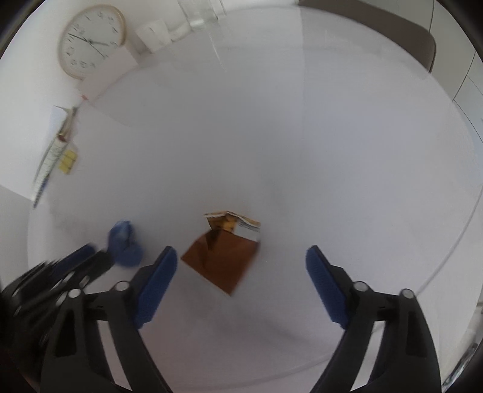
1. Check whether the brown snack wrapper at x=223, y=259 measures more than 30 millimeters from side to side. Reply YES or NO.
YES
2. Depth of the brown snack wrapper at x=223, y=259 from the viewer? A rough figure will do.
13 centimeters
